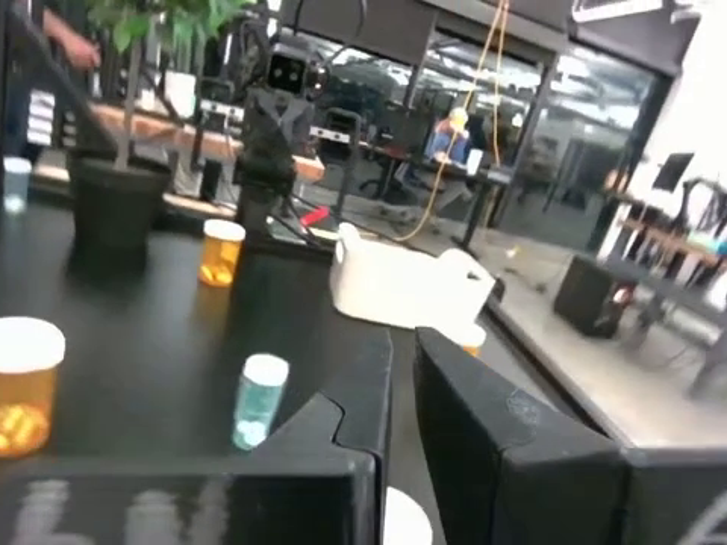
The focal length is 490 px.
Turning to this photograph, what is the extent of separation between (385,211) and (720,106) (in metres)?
3.194

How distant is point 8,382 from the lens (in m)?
0.260

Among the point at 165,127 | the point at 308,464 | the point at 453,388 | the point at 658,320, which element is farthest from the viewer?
the point at 658,320

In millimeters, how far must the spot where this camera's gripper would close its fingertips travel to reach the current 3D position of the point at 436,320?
508

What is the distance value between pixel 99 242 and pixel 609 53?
5.510 metres

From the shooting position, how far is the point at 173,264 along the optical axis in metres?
0.597

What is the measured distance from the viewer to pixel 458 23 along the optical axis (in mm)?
4640

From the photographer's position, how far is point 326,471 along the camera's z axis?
0.035 metres

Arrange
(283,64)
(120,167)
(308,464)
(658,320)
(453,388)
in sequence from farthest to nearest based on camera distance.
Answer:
1. (658,320)
2. (120,167)
3. (283,64)
4. (453,388)
5. (308,464)

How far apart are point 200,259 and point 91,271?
14.2 cm

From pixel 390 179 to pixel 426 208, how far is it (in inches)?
18.65

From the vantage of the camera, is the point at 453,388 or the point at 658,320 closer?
the point at 453,388

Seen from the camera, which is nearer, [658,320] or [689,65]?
[658,320]

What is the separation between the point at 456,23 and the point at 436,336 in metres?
5.184

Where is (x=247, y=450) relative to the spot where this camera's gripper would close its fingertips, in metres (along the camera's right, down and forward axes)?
(-0.090, 0.103, 0.228)

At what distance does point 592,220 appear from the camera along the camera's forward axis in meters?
5.227

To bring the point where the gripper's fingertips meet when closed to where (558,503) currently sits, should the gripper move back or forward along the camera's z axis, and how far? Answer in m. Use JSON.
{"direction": "back", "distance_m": 0.063}

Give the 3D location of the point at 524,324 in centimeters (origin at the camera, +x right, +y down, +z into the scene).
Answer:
(112.2, 36.3, 344.2)

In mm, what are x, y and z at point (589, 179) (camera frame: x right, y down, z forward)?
(2374, -979, 5166)

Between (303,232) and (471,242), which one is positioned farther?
(471,242)

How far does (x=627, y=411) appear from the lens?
2584mm

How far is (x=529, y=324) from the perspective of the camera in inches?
136.67

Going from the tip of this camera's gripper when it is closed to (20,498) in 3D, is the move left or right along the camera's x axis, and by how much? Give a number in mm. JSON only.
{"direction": "left", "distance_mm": 35}

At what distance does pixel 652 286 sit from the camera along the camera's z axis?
3.341 metres

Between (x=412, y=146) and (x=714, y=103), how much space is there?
278.2 centimetres

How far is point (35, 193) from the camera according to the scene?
678mm

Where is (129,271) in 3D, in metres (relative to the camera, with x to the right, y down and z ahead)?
(-0.260, -0.001, 0.545)
